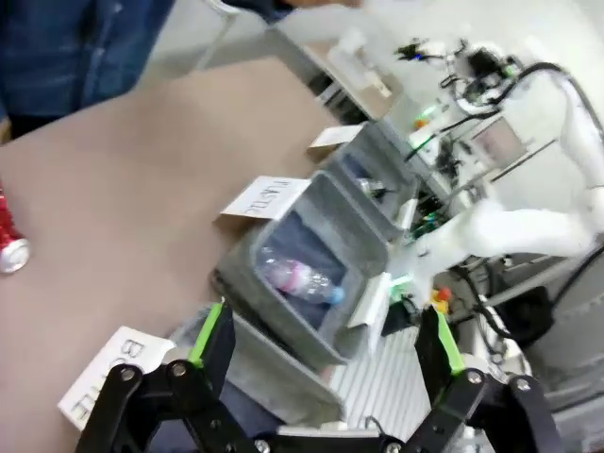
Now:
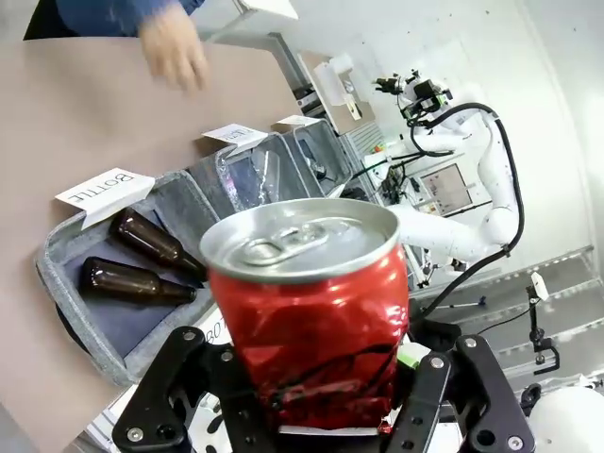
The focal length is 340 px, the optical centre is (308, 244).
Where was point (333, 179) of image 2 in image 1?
[396, 190]
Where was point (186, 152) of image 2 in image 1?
[209, 245]
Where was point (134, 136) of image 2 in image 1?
[128, 260]
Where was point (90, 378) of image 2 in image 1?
out of view
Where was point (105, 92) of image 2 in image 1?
[66, 212]
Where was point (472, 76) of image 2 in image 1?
[489, 16]
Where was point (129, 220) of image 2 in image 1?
hidden
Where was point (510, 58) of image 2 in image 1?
out of view
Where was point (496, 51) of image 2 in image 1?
out of view
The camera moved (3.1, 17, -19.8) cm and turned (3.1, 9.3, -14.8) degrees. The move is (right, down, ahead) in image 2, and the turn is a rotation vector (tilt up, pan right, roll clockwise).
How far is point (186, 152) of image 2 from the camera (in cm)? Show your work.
In image 1: (209, 245)
Lens distortion: too large to triangulate
Estimated depth ≈ 66.1 cm
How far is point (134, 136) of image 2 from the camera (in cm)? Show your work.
In image 1: (128, 260)
Lens distortion: too large to triangulate
Estimated depth ≈ 54.4 cm
